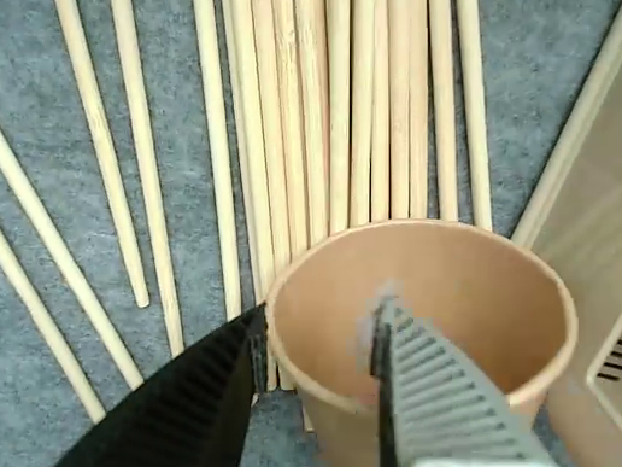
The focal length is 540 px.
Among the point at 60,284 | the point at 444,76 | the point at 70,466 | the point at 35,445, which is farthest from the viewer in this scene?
the point at 35,445

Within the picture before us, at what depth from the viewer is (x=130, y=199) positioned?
0.17m

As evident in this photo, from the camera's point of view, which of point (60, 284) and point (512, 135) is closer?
point (512, 135)

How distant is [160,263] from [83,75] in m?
0.06

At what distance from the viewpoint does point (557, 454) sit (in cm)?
22.7

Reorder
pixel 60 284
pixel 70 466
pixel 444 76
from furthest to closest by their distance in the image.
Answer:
pixel 60 284
pixel 444 76
pixel 70 466

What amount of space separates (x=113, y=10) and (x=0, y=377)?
144 mm

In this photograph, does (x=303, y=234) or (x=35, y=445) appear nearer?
(x=303, y=234)

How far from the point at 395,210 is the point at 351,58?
0.157ft

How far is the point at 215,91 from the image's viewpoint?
158 mm

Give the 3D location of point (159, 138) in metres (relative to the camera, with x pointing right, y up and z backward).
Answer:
(-0.047, 0.029, -0.167)

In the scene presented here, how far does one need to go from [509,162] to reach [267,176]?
0.07m

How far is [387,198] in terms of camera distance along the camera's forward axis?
173mm

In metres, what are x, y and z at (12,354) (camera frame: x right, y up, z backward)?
(-0.111, -0.045, -0.200)

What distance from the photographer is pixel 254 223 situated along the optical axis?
173 millimetres

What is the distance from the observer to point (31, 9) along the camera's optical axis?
151 mm

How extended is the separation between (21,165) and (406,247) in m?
0.12

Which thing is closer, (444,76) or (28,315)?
(444,76)

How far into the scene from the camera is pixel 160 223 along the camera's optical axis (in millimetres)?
175

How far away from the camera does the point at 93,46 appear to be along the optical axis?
0.509ft

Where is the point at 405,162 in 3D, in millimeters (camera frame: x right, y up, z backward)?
(29, 21, -166)

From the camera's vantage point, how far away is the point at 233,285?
0.18m

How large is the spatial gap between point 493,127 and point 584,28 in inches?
1.37
